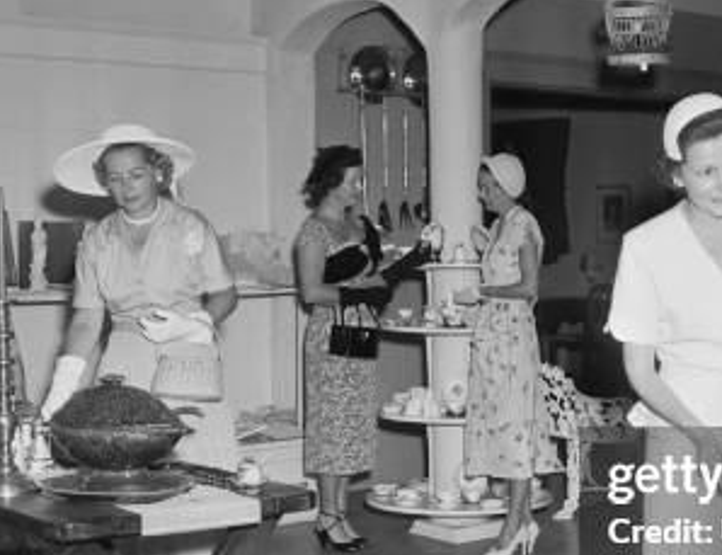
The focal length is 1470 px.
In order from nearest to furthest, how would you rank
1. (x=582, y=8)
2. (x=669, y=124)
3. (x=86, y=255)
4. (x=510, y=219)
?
1. (x=669, y=124)
2. (x=86, y=255)
3. (x=510, y=219)
4. (x=582, y=8)

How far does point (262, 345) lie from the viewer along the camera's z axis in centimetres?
835

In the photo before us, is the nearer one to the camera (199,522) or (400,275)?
(199,522)

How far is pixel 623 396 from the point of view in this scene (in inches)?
370

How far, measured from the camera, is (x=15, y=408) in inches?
170

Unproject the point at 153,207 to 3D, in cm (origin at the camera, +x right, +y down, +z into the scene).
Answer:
(-65, -22, 471)

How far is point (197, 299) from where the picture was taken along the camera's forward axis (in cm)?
481

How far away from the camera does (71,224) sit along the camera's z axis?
763 centimetres

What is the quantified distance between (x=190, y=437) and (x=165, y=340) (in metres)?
0.32

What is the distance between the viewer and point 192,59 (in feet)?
26.7

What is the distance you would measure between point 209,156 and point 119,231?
11.7 feet

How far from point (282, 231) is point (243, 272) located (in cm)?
46

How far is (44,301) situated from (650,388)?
446 centimetres

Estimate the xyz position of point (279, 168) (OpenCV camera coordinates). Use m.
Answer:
(-0.46, -0.62, 8.41)

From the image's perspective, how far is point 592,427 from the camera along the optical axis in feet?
24.1

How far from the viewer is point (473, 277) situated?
713 centimetres

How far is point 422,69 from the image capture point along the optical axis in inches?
339

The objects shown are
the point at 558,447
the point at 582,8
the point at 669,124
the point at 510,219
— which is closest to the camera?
the point at 669,124

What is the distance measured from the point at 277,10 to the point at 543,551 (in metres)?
3.48

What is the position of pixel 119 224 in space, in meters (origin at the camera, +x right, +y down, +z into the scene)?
(-0.76, -0.17, 4.74)

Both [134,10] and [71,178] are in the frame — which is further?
[134,10]

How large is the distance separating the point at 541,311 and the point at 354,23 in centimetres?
350
